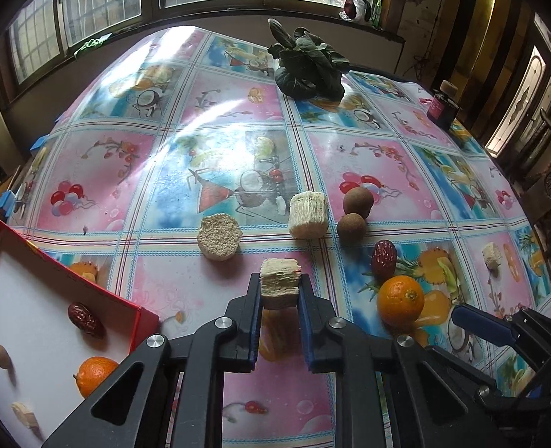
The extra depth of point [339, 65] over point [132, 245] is 6 inches.
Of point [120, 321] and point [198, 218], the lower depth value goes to point [120, 321].
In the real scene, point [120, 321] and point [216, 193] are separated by 5 inches, point to point.
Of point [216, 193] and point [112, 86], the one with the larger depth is point [112, 86].
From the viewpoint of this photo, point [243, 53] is 13 inches away.
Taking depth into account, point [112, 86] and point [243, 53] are 10 inches apart.
